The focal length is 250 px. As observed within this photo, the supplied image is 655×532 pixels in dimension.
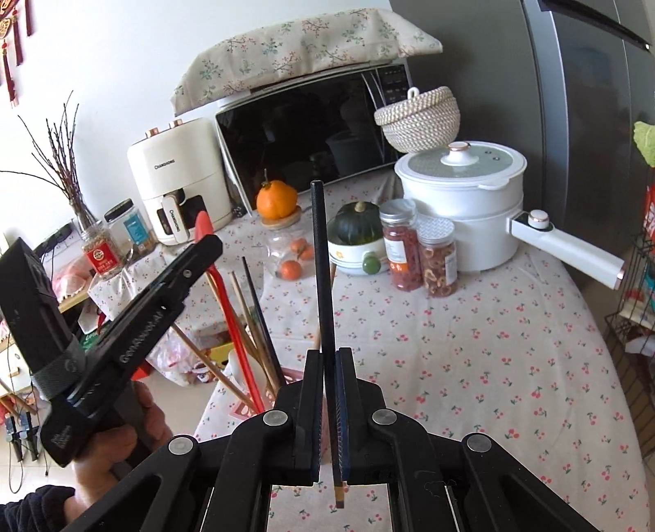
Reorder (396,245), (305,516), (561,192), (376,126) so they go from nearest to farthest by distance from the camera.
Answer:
(305,516), (396,245), (561,192), (376,126)

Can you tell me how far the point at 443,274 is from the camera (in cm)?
45.4

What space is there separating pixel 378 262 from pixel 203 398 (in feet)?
2.260

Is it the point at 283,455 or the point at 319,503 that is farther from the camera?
the point at 319,503

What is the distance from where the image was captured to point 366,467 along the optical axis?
0.203ft

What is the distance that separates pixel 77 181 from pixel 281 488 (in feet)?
3.355

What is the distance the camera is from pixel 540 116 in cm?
46.2

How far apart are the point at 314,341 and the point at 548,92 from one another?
0.669 metres

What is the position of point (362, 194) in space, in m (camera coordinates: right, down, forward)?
(0.088, -0.209, 0.769)

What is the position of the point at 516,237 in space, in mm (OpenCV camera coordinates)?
(304, -62, 424)

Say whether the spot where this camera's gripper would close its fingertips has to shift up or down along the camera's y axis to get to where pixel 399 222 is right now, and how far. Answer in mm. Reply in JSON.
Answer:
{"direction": "up", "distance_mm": 117}

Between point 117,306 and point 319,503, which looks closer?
point 319,503

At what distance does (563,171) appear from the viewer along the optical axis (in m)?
0.471

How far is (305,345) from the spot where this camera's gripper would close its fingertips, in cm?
35.6

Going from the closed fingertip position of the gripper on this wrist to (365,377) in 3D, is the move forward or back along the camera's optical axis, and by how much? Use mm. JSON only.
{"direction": "forward", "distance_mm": 271}

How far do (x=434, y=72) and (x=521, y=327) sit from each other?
71.7 centimetres

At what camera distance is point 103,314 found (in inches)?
29.91

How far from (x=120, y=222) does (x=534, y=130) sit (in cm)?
102.8

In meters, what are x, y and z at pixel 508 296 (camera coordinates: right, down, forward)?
(0.292, 0.034, 0.434)

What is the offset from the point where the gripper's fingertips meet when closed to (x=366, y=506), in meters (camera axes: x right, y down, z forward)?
(0.039, 0.210, 0.125)

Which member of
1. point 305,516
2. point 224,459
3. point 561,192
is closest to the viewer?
point 224,459

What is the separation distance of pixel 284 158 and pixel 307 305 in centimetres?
33.2

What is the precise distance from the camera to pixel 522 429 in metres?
0.265

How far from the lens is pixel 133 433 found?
122mm

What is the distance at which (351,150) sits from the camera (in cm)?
67.5

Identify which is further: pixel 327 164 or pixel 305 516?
pixel 327 164

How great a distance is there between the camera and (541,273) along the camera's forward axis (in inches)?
17.43
